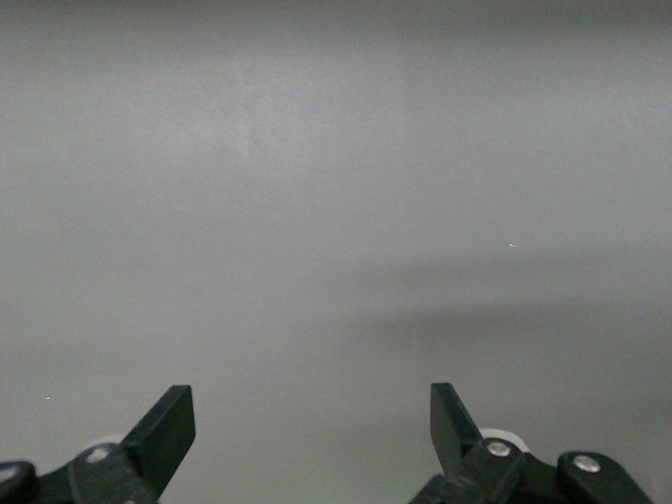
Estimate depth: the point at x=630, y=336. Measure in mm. About 569 mm from the camera.
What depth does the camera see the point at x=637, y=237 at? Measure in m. Its depth is about 0.540 m.
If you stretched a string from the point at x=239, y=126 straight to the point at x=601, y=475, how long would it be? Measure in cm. My estimate is 52.5 cm.
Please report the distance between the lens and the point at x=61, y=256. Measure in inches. Estimated at 22.6 in.
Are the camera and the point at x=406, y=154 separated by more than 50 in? Nope.
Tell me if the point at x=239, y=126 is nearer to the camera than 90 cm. Yep.
